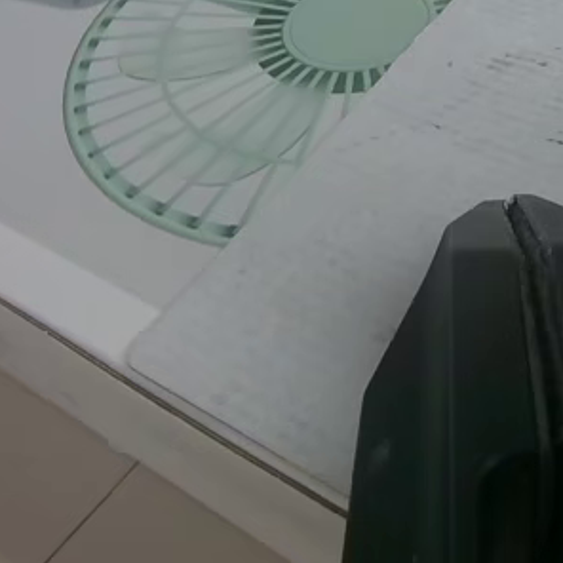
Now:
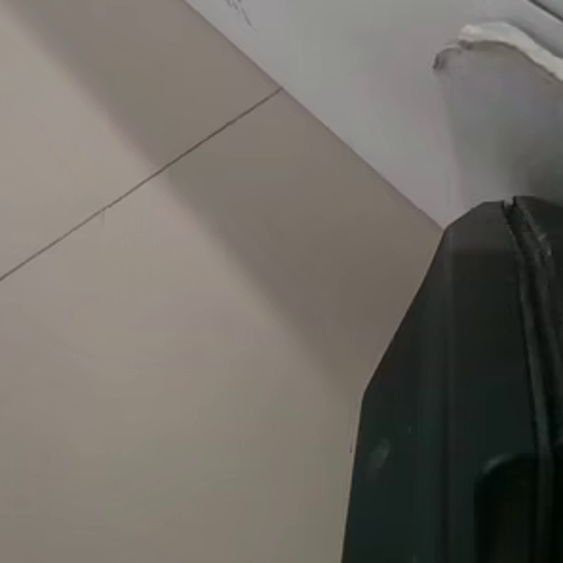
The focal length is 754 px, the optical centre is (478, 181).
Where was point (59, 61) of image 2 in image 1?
out of view
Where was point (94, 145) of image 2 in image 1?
out of view
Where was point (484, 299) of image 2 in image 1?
on the gripper
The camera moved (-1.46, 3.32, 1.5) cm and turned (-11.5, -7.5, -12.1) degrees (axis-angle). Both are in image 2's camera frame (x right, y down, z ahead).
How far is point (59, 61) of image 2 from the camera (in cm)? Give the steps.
Match in image 1: out of view, so can't triangulate
Depth ≈ 18.7 cm
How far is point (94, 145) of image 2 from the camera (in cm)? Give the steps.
Match in image 1: out of view, so can't triangulate
Depth ≈ 17.2 cm
